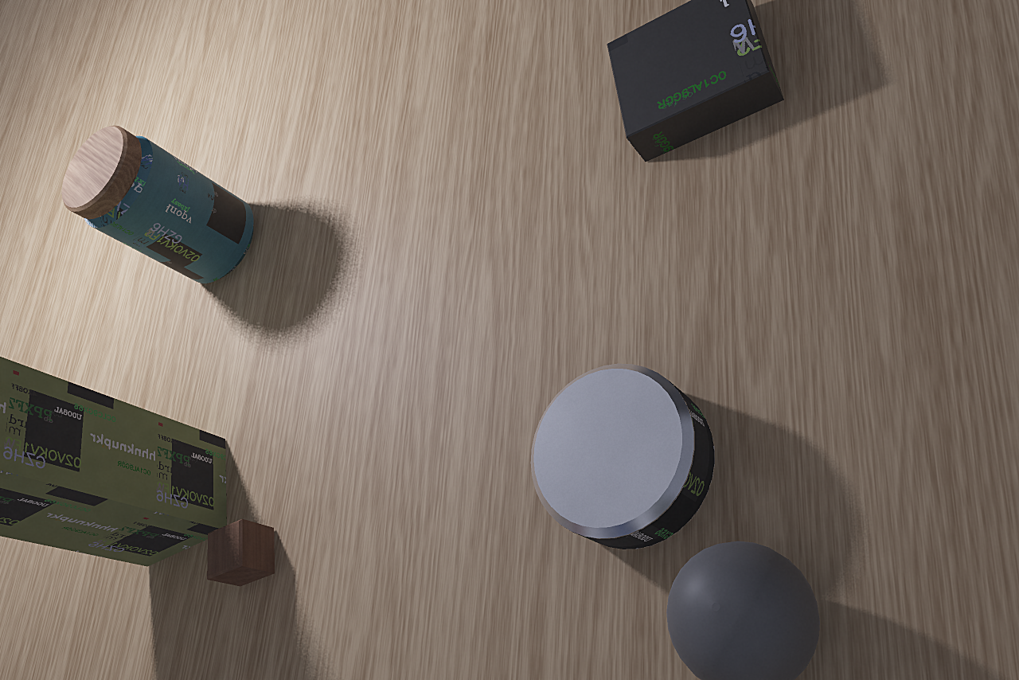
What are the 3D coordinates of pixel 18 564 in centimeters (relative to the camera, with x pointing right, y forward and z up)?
(-37.8, 70.1, -17.3)

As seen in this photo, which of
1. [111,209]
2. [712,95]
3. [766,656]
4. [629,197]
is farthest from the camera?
[111,209]

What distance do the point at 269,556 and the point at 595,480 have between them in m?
0.238

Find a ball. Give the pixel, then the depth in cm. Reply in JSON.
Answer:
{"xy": [743, 615], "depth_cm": 34.1}

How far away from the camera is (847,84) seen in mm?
469

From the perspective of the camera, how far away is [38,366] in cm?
79.3

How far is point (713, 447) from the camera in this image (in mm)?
429

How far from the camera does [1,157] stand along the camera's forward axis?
99.7 centimetres

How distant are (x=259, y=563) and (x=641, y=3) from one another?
416mm

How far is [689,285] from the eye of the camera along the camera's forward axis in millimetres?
475

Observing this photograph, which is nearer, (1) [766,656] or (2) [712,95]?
(1) [766,656]

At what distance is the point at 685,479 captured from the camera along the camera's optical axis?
0.403 m

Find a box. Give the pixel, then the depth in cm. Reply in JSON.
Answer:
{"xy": [692, 74], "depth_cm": 49.1}

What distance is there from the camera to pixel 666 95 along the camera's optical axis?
49.5 cm

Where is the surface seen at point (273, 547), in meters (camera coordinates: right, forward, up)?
(-0.146, 0.561, -0.128)

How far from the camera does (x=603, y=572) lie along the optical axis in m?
0.441

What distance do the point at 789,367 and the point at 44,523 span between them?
1.406 ft

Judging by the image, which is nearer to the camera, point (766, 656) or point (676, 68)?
point (766, 656)

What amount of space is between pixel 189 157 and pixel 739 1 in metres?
0.499
